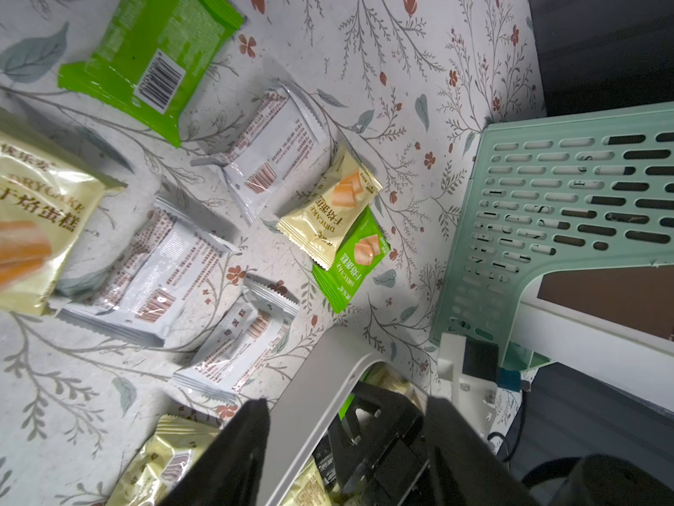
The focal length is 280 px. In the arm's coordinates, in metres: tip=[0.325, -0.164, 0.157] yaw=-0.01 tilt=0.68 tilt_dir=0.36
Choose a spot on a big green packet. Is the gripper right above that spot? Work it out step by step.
Big green packet: pixel (148, 65)
Spot straight below the gripper: (224, 287)
Gap right in the image ≈ -0.030 m
Gap up in the image ≈ 0.124 m
Image right, in the arm's axes = (cos(yaw), sin(yaw)) = (cos(-0.01), sin(-0.01)) = (1.000, -0.010)
Image up, in the arm's axes = (-sin(yaw), cos(yaw)) = (0.010, 1.000)
Move = gap right · image right + gap up · image up = -0.030 · (1.000, -0.010) + 0.124 · (0.010, 1.000) = (-0.029, 0.124) m
New position = tip + move = (0.325, -0.164) + (-0.029, 0.124) = (0.296, -0.040) m
Length of the move = √((-0.029)² + 0.124²) = 0.127 m
Lined up (within 0.02 m)? 0.127 ≥ 0.02, so no
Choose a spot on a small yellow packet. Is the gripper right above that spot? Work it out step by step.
Small yellow packet: pixel (328, 205)
Spot straight below the gripper: (224, 287)
Gap right in the image ≈ 0.076 m
Gap up in the image ≈ 0.052 m
Image right, in the arm's axes = (cos(yaw), sin(yaw)) = (cos(-0.01), sin(-0.01)) = (1.000, -0.010)
Image up, in the arm's axes = (-sin(yaw), cos(yaw)) = (0.010, 1.000)
Move = gap right · image right + gap up · image up = 0.076 · (1.000, -0.010) + 0.052 · (0.010, 1.000) = (0.077, 0.051) m
New position = tip + move = (0.325, -0.164) + (0.077, 0.051) = (0.402, -0.113) m
Length of the move = √(0.077² + 0.051²) = 0.092 m
Lined up (within 0.02 m)? 0.092 ≥ 0.02, so no
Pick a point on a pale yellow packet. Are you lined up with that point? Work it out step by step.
Pale yellow packet: pixel (13, 210)
Spot straight below the gripper: (224, 287)
Gap right in the image ≈ -0.090 m
Gap up in the image ≈ 0.059 m
Image right, in the arm's axes = (cos(yaw), sin(yaw)) = (cos(-0.01), sin(-0.01)) = (1.000, -0.010)
Image up, in the arm's axes = (-sin(yaw), cos(yaw)) = (0.010, 1.000)
Move = gap right · image right + gap up · image up = -0.090 · (1.000, -0.010) + 0.059 · (0.010, 1.000) = (-0.089, 0.060) m
New position = tip + move = (0.325, -0.164) + (-0.089, 0.060) = (0.236, -0.104) m
Length of the move = √((-0.089)² + 0.060²) = 0.107 m
Lined up (within 0.02 m)? 0.107 ≥ 0.02, so no
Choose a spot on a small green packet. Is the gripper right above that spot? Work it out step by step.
Small green packet: pixel (354, 263)
Spot straight below the gripper: (224, 287)
Gap right in the image ≈ 0.105 m
Gap up in the image ≈ 0.003 m
Image right, in the arm's axes = (cos(yaw), sin(yaw)) = (cos(-0.01), sin(-0.01)) = (1.000, -0.010)
Image up, in the arm's axes = (-sin(yaw), cos(yaw)) = (0.010, 1.000)
Move = gap right · image right + gap up · image up = 0.105 · (1.000, -0.010) + 0.003 · (0.010, 1.000) = (0.105, 0.002) m
New position = tip + move = (0.325, -0.164) + (0.105, 0.002) = (0.430, -0.162) m
Length of the move = √(0.105² + 0.002²) = 0.105 m
Lined up (within 0.02 m)? 0.105 ≥ 0.02, so no
